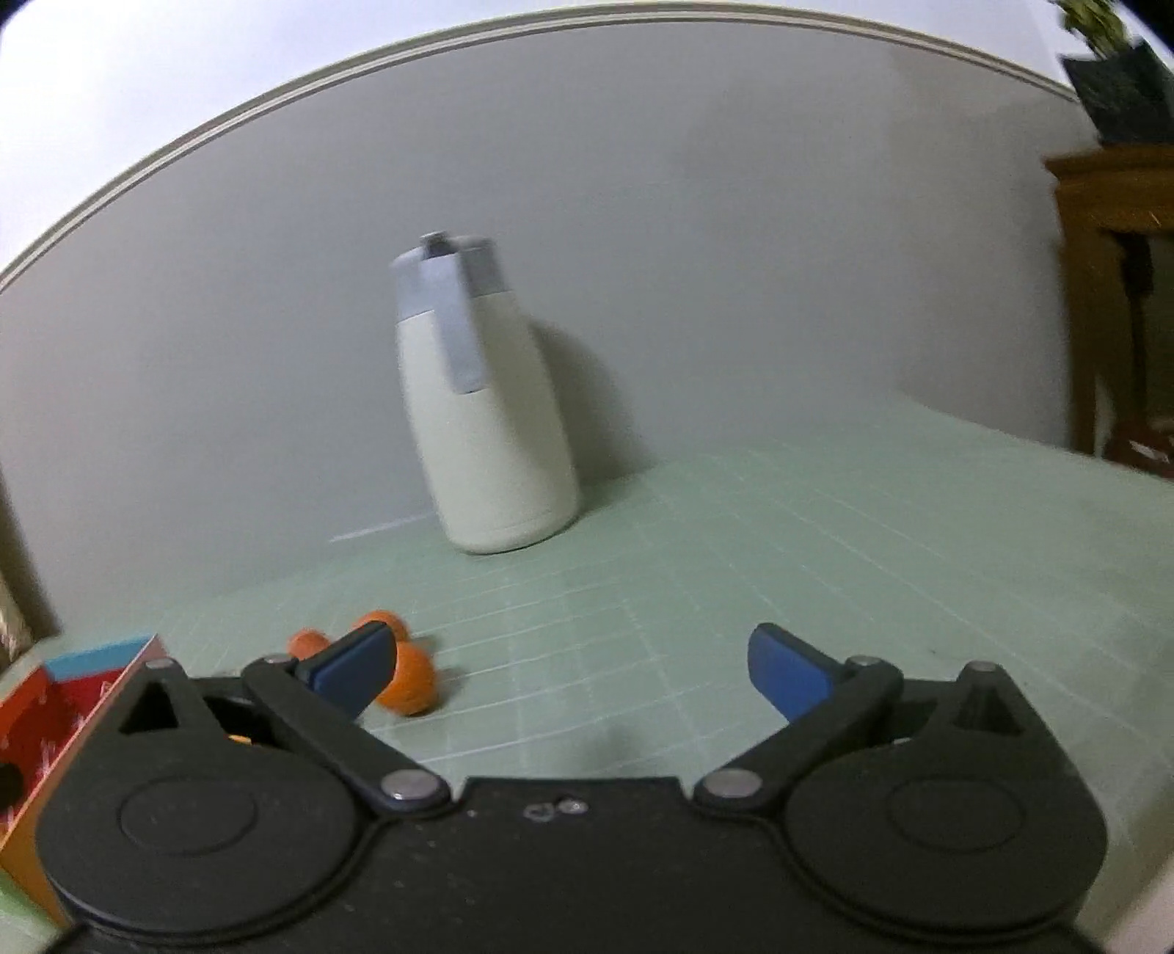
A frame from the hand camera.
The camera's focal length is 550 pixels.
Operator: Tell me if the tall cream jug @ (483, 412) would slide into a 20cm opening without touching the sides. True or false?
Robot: true
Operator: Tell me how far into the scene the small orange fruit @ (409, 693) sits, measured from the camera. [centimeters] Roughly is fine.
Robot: 26cm
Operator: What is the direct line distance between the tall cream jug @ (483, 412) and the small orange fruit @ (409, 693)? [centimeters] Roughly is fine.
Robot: 23cm
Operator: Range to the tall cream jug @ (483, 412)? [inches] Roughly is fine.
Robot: 16in
